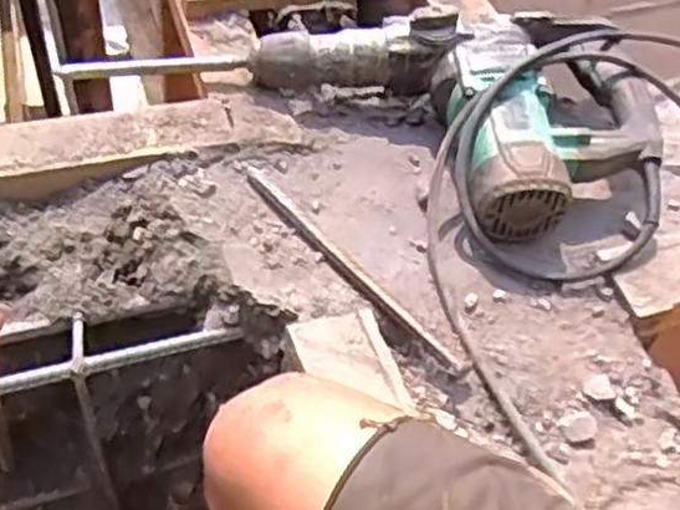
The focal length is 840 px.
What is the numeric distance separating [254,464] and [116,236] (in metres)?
0.300

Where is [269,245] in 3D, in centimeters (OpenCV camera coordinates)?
(-5.9, -0.8, 70.6)

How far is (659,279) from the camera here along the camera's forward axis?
2.333ft

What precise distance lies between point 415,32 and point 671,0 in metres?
0.585

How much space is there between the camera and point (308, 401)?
50.9cm

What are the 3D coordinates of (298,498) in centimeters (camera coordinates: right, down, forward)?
(-2.3, 13.5, 46.9)

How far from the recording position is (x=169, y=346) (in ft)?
2.219

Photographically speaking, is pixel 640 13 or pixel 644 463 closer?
pixel 644 463

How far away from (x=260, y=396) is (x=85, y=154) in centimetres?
32.6

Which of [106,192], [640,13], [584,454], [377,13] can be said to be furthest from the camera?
[640,13]

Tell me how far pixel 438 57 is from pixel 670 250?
0.888 feet

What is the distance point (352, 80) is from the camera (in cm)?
80.9

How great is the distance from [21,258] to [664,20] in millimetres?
949

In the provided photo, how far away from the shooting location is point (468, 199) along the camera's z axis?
2.360ft

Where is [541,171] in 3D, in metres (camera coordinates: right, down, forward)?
(0.165, -0.069, 0.696)

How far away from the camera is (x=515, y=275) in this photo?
2.337 feet

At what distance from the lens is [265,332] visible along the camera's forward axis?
681 mm

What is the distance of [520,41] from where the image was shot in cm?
80.3

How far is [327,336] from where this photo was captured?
0.638 metres

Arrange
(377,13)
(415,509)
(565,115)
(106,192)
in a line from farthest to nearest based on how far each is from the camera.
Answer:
(377,13) > (565,115) > (106,192) > (415,509)

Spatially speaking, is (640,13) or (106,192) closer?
(106,192)

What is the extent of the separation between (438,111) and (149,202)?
0.292m

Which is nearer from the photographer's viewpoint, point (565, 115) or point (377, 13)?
point (565, 115)
